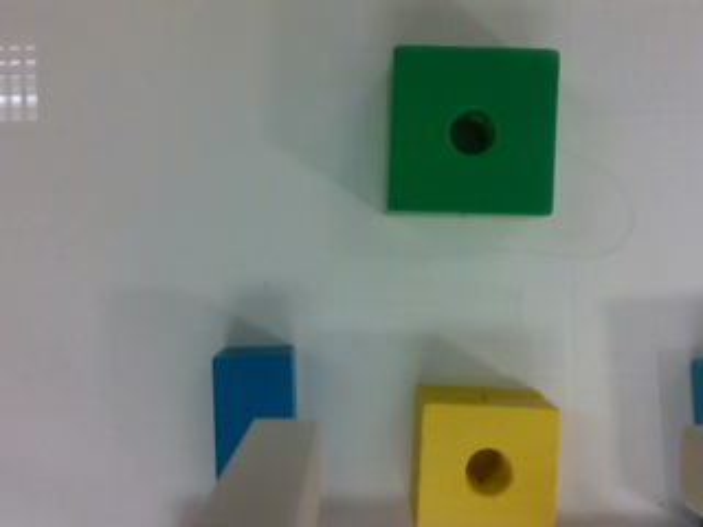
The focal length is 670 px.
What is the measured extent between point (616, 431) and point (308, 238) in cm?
14.8

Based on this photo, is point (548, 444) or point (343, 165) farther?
point (343, 165)

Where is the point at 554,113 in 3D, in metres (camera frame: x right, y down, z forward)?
(0.073, -0.054, 0.244)

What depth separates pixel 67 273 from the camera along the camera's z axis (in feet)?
0.897

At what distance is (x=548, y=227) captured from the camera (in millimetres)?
274

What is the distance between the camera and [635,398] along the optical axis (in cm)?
27.6

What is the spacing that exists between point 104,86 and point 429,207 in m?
0.139

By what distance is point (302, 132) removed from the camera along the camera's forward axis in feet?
0.893

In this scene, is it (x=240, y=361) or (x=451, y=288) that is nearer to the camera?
(x=240, y=361)

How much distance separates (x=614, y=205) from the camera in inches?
10.78

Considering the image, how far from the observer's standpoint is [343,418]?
0.905 feet

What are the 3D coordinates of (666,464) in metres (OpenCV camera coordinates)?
(0.128, 0.083, 0.277)

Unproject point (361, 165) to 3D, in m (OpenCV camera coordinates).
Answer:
(0.003, -0.039, 0.273)

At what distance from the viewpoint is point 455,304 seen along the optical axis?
0.275 m

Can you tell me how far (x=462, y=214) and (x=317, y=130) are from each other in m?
0.070

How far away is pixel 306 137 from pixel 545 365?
13.5 cm

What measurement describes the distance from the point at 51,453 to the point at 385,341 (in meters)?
0.143

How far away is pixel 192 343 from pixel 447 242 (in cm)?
11.2

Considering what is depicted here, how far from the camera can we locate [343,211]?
0.897 ft

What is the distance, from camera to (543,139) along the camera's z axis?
0.244 metres
